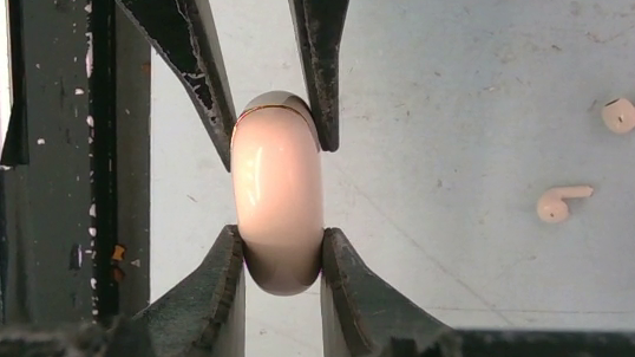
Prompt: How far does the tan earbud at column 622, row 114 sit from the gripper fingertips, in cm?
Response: About 21.2 cm from the tan earbud at column 622, row 114.

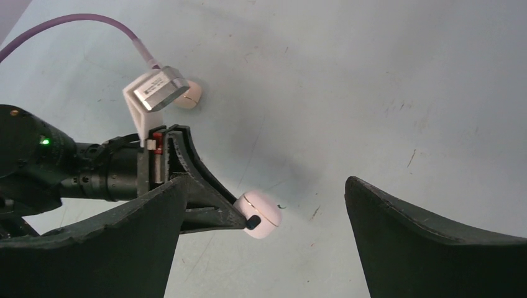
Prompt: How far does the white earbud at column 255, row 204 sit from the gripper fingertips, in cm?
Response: About 14.2 cm from the white earbud at column 255, row 204.

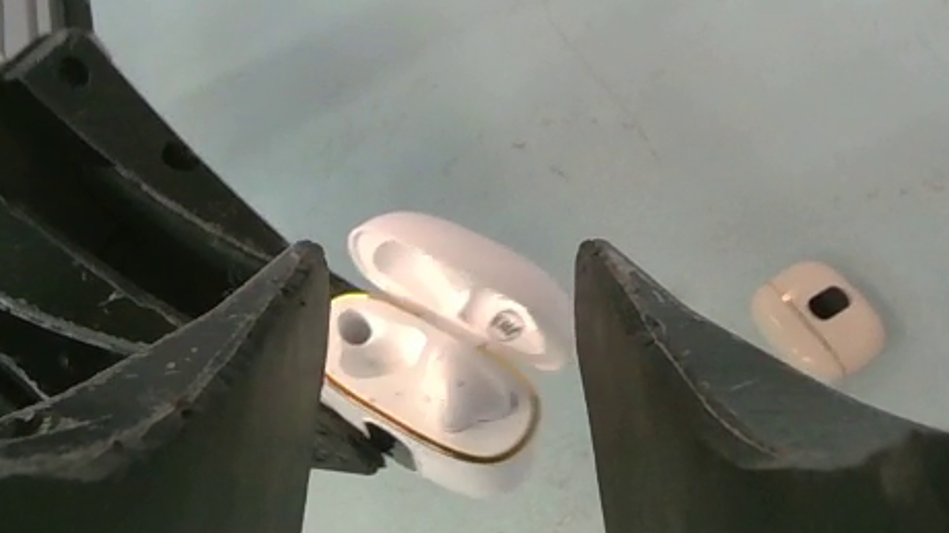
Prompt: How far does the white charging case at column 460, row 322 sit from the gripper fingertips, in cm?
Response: About 3.6 cm from the white charging case at column 460, row 322.

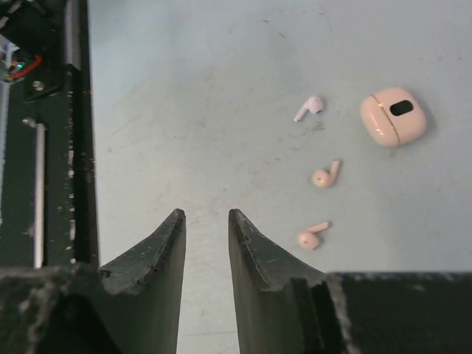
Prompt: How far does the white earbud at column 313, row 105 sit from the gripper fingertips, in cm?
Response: About 22.3 cm from the white earbud at column 313, row 105.

